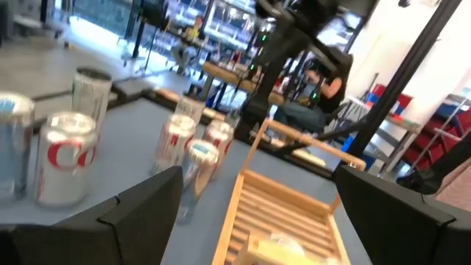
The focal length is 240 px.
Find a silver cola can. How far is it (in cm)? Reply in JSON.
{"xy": [68, 135], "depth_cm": 29.6}
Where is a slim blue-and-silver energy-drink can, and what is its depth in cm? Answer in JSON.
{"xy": [200, 161], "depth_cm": 35.0}
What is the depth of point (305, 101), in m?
2.04
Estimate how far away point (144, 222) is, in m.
0.07
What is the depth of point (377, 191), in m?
0.08
